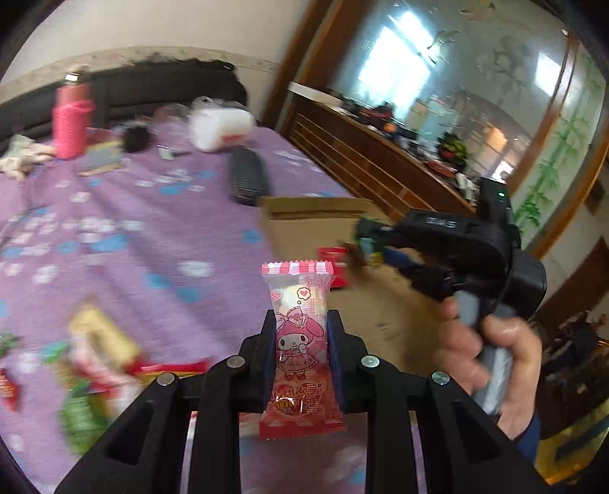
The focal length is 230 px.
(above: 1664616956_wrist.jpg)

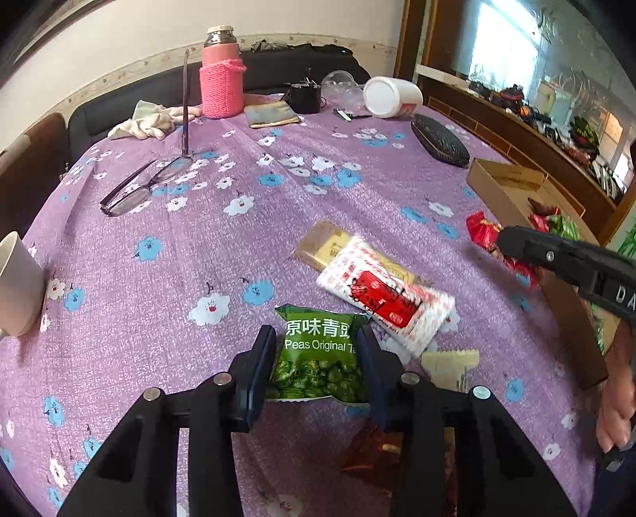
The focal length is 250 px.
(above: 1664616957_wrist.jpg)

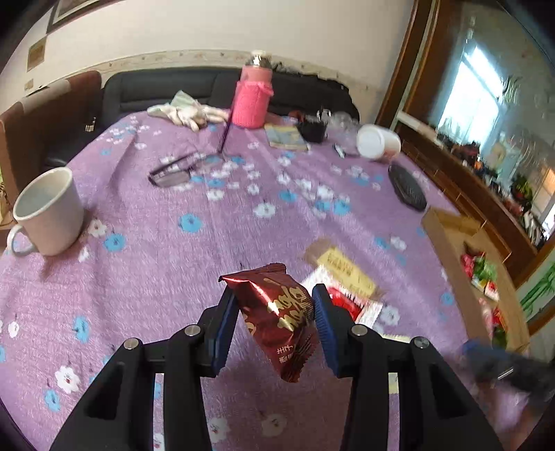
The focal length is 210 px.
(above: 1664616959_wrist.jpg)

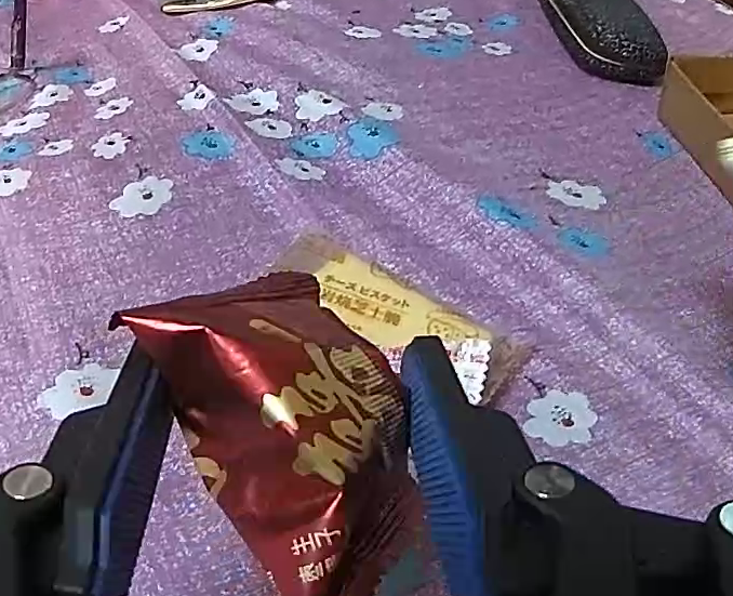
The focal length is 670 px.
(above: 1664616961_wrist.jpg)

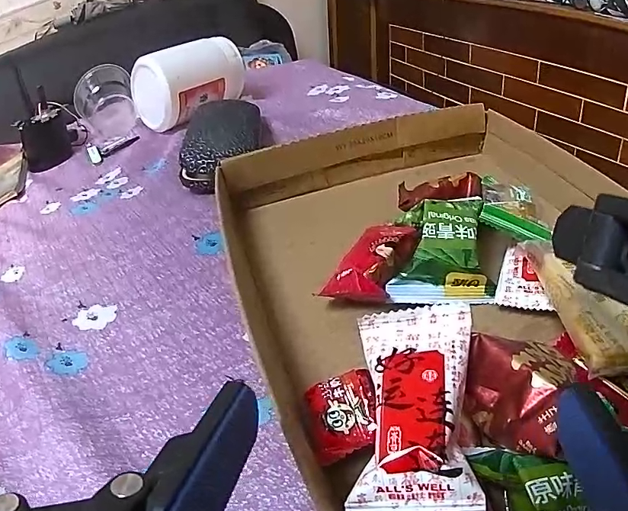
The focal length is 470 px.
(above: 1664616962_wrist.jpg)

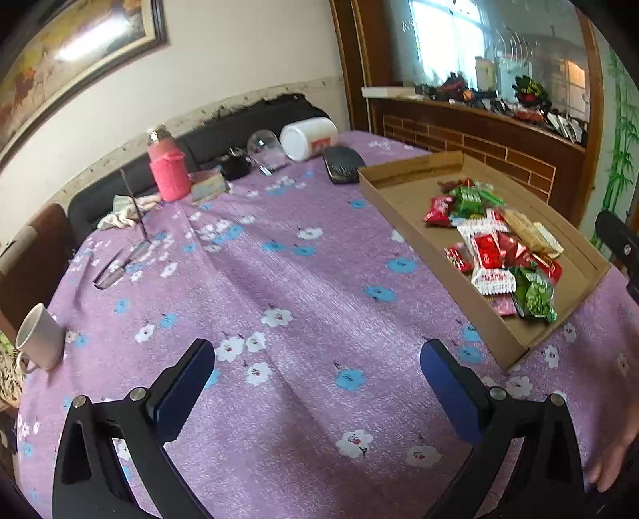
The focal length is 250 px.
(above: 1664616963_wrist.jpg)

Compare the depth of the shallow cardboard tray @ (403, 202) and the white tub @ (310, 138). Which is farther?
the white tub
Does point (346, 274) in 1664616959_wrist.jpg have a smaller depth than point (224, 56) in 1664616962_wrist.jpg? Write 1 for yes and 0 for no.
1
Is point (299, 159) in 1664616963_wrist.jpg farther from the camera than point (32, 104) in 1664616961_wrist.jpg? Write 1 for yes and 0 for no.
1
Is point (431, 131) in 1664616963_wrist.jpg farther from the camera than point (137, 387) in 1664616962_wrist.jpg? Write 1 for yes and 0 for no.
1
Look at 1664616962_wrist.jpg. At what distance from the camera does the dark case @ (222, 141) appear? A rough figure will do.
34 cm
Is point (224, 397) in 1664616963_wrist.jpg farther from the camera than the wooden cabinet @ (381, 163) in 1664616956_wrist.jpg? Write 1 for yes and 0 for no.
0
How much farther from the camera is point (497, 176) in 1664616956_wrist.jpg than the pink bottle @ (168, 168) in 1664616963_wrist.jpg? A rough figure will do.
24 cm
